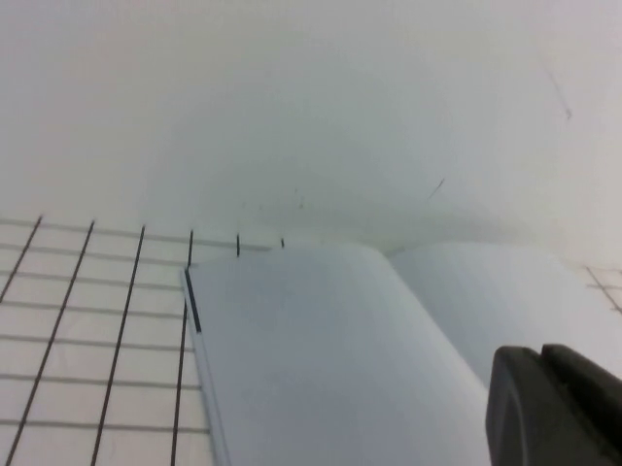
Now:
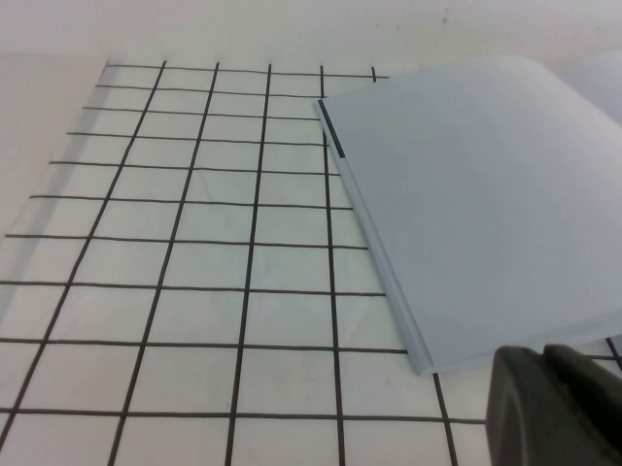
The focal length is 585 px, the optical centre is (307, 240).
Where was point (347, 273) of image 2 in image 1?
[188, 458]
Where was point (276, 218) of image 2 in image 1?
[128, 397]
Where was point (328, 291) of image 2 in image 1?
out of view
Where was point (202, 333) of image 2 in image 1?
out of view
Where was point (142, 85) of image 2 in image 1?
[14, 243]
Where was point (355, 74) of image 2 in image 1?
[222, 240]
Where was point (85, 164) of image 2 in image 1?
out of view
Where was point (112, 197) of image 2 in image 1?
out of view
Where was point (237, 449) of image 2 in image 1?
out of view
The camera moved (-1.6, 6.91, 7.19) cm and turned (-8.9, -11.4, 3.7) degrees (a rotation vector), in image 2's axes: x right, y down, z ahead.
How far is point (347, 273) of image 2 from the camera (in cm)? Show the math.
Same point in image 1: (188, 458)
Lens distortion: small
Without the rotation = (188, 458) rotated by (8.9, 11.4, -3.7) degrees = (319, 359)
Disparity in y = 359 − 273 = 86 px
Pixels from centre = 359 − 240 = 119 px
Depth = (focal length × move down − pixels from centre × move ahead) / disparity = (585 × 6.91 − 119 × 7.19) / 86 = (4042.35 − 855.61) / 86 = 3186.74 / 86 = 37.1 cm
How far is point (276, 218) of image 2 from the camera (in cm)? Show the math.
Same point in image 1: (128, 397)
Lens distortion: small
Without the rotation = (128, 397) rotated by (8.9, 11.4, -3.7) degrees = (260, 305)
Disparity in y = 305 − 218 = 87 px
Pixels from centre = 305 − 240 = 65 px
Depth = (focal length × move down − pixels from centre × move ahead) / disparity = (585 × 6.91 − 65 × 7.19) / 87 = (4042.35 − 467.35) / 87 = 3575 / 87 = 41.1 cm
